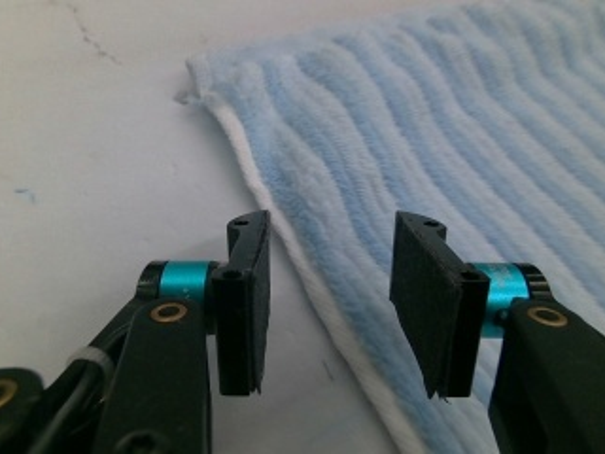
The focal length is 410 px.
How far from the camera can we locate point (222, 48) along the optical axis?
15.9cm

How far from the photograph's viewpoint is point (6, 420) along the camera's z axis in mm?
49

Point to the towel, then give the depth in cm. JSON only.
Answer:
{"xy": [507, 142], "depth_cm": 16.6}

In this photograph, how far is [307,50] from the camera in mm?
159

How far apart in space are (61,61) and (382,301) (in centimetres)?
13.7

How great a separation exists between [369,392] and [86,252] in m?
0.084

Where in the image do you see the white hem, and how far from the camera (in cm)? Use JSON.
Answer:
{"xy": [309, 275], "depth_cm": 11.9}

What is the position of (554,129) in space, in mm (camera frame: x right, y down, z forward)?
(108, -42, 176)

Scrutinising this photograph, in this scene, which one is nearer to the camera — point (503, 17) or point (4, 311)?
point (4, 311)

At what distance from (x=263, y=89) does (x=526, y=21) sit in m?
0.150

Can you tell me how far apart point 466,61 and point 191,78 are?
0.399 ft

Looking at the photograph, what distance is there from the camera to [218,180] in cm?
12.9

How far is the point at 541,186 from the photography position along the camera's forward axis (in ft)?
0.515

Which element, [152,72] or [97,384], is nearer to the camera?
[97,384]

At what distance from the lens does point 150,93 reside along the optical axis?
5.61 inches

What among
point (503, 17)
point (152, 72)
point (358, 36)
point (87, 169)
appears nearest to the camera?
point (87, 169)

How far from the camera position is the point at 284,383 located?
0.336 feet

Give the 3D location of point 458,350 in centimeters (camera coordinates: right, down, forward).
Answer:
(2.7, 2.2, 7.3)

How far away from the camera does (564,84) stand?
0.195 m
